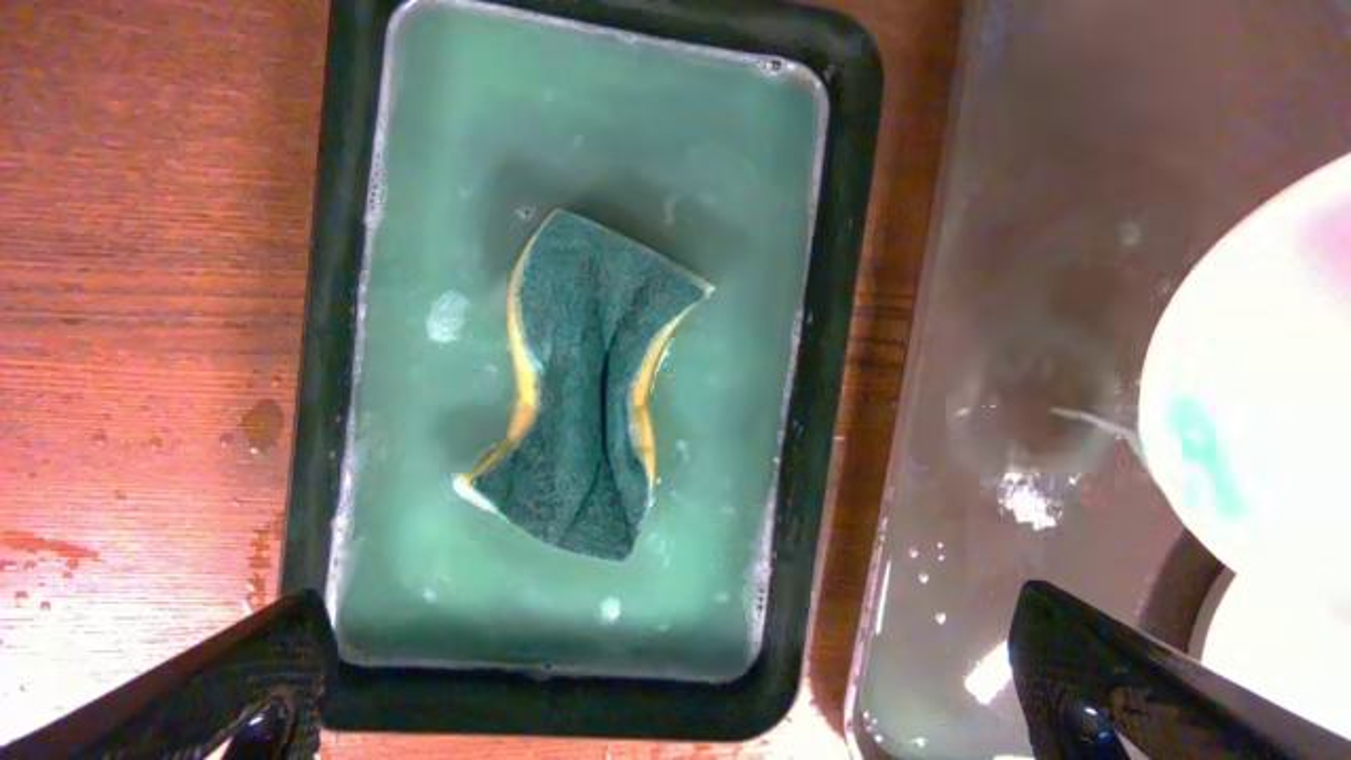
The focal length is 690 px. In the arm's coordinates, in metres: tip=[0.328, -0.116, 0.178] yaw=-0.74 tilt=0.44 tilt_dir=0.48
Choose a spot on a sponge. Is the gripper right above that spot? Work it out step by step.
Sponge: at (587, 381)
Where the gripper would land: (607, 450)
Gap right in the picture ≈ -0.007 m
Gap up in the picture ≈ 0.026 m
Picture right, in the arm's axes = (cos(yaw), sin(yaw)) = (cos(-0.74), sin(-0.74)) = (0.738, -0.674)
Picture up, in the arm's axes = (-sin(yaw), cos(yaw)) = (0.674, 0.738)
Move = gap right × picture right + gap up × picture up = -0.007 × (0.738, -0.674) + 0.026 × (0.674, 0.738) = (0.012, 0.024) m
Goal = tip + move = (0.328, -0.116) + (0.012, 0.024) = (0.340, -0.092) m
Distance to move = √(0.012² + 0.024²) = 0.027 m
Lined up (within 0.02 m)? 0.027 ≥ 0.02, so no
